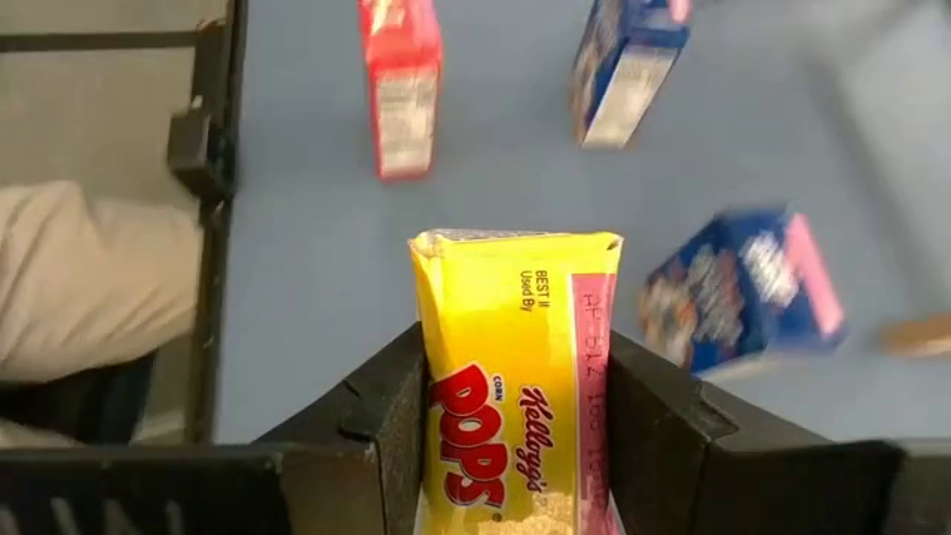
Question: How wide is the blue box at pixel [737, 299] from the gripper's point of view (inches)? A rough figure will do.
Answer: 3 inches

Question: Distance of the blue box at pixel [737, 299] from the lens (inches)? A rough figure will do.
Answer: 9 inches

